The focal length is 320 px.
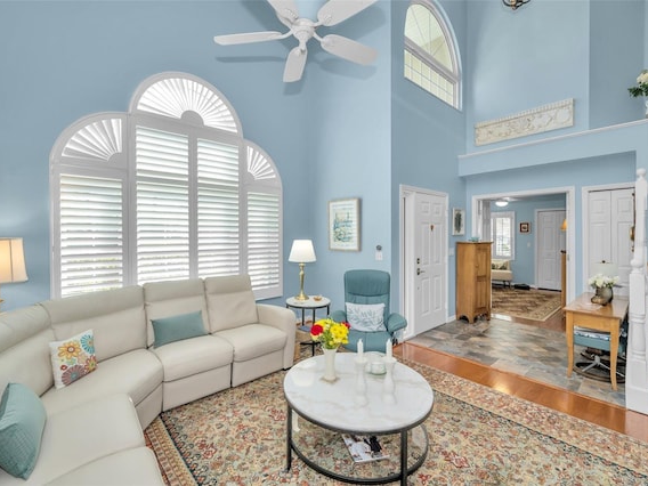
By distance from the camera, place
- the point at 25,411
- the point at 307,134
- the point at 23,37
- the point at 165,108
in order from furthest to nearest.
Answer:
the point at 307,134
the point at 165,108
the point at 23,37
the point at 25,411

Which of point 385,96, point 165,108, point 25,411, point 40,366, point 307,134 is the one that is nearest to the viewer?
point 25,411

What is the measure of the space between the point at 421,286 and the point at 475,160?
2401 millimetres

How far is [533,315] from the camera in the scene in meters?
5.80

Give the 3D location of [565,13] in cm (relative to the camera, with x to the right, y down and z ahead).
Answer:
(350, -335, 483)

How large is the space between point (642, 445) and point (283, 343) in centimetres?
273

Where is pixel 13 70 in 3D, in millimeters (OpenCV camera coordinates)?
(-2626, -1457, 2553)

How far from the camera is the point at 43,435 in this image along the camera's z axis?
1.51 metres

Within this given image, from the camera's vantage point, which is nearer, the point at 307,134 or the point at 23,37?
the point at 23,37

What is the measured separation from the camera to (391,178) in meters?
4.05

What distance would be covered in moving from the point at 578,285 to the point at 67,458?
6.03m

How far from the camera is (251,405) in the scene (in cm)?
263

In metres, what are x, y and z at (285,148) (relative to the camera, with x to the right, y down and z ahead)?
(-0.57, -1.37, 4.63)

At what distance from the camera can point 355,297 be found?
12.1ft

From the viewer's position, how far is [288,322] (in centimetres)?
329

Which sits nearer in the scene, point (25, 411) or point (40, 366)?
point (25, 411)

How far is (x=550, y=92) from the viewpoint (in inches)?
194

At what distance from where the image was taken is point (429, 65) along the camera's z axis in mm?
4911

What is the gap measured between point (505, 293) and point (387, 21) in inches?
262

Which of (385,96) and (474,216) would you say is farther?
(474,216)

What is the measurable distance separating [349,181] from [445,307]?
252 cm

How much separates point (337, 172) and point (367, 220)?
88 cm

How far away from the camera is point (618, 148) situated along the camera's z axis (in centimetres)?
426
